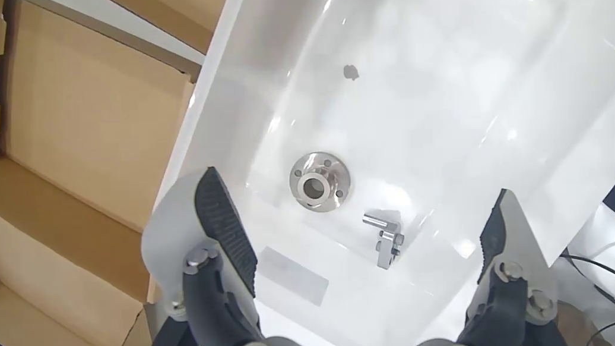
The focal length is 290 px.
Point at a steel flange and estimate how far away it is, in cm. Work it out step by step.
Location: (321, 175)
Edge pixels: (298, 159), (342, 203)
Size in the image = √((342 - 298)² + (203 - 159)²) = 62 px
Real size ≈ 5.8 cm
Distance = focal length · real size / size in the image = 290 · 5.8 / 62 = 27.1 cm
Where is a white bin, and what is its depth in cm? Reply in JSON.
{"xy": [503, 11], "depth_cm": 20.5}
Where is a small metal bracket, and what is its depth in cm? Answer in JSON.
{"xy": [387, 237], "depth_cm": 25.1}
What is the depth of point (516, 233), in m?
0.096
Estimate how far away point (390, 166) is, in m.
0.252
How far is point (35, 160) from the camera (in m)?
0.308
